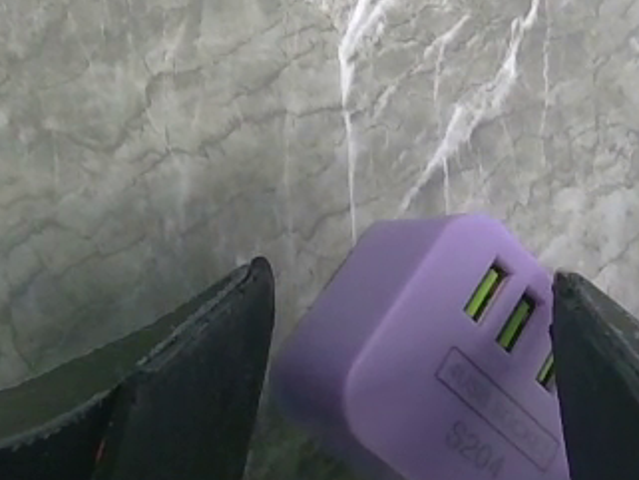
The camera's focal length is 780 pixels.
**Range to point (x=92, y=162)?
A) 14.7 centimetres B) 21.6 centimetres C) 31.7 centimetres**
A)

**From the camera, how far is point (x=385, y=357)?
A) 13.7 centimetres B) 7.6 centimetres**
A)

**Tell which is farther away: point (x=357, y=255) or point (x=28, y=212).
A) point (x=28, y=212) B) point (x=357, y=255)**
B)

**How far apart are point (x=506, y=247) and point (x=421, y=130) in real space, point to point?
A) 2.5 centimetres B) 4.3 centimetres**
B)

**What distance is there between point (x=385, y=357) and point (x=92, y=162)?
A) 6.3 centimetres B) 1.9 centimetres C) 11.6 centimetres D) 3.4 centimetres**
A)

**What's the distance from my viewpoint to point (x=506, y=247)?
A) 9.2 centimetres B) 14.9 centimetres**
B)

